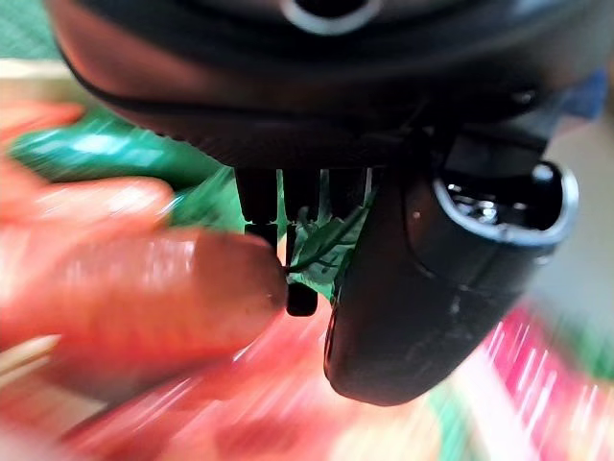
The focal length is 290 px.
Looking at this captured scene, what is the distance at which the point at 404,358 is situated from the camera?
0.227 feet

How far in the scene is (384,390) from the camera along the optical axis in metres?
0.081

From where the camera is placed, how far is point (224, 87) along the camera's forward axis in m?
0.046

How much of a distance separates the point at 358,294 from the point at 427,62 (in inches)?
1.76

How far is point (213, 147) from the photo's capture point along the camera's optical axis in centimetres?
6.7

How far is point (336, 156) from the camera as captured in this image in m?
0.069

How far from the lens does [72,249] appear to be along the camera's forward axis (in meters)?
0.113

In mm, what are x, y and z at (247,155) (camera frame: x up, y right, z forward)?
(22, -19, 71)

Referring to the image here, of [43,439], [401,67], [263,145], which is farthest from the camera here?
[43,439]

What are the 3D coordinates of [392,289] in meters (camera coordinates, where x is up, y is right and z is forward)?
(-0.009, 0.014, 0.058)

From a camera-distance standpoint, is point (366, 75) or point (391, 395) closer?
point (366, 75)

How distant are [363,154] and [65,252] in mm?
120

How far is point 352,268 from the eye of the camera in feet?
0.224

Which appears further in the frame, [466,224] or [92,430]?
[92,430]

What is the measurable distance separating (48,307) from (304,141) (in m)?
0.114

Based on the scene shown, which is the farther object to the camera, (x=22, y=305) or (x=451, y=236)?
(x=22, y=305)

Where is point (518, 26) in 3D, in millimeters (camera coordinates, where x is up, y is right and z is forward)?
(28, 25, 38)

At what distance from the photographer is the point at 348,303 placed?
0.070m

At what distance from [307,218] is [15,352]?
11.4 cm

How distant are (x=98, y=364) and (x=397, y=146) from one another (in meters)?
0.130

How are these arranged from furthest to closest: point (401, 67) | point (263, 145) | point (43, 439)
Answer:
1. point (43, 439)
2. point (263, 145)
3. point (401, 67)

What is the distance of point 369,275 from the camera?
0.202ft
